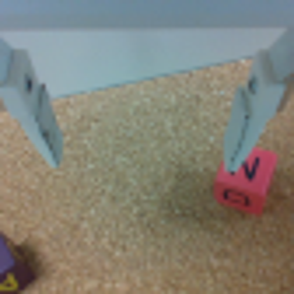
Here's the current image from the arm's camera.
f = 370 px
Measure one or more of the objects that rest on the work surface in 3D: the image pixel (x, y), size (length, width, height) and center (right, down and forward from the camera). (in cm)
1. red letter cube: [246, 190], [3.6, 3.6, 3.6], [7.1, 2.4, 26.7] cm

